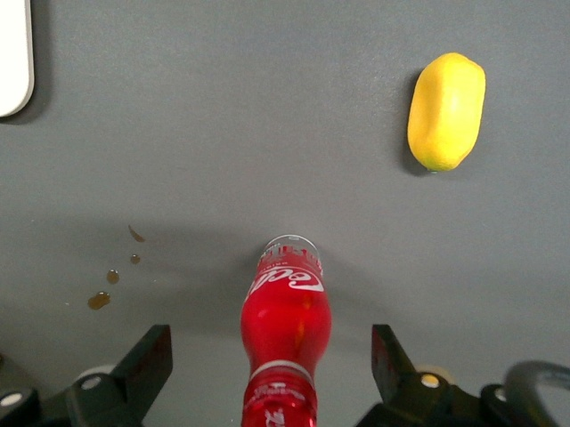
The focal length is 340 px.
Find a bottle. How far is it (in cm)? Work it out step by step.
Pixel: (286, 311)
Opposite edges: (241, 330), (329, 330)
Apparent size = 329 − 241 = 88 px
True size ≈ 4.5 cm
Depth = focal length × true size ÷ apparent size = 340 × 4.5 ÷ 88 = 17.4 cm
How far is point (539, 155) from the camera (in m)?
0.28
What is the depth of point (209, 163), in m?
0.29
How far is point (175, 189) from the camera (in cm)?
29.0
